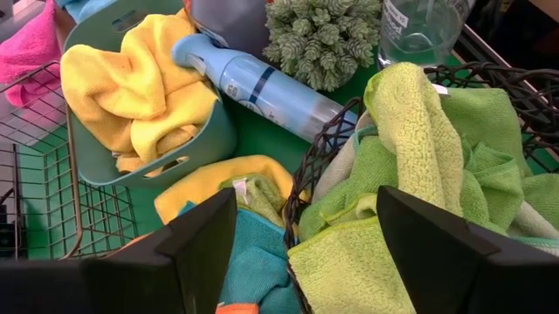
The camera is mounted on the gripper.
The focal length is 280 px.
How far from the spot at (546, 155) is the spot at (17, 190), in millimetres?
789
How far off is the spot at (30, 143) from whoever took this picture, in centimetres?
53.0
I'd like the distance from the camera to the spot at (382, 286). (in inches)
7.9
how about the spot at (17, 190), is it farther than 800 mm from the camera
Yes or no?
no
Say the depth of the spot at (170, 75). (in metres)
0.348
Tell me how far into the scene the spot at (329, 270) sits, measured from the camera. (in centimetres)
22.4
